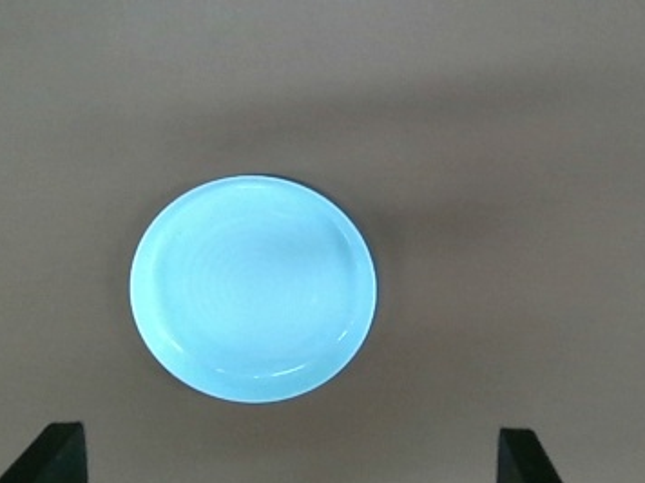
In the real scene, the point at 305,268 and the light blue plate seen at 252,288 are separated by 0.044 m, point to point.
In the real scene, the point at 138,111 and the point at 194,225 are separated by 0.094 m, point to point.
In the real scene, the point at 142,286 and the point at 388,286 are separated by 0.189 m, point to point.
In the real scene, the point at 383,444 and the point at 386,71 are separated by 0.310 m, point to point.
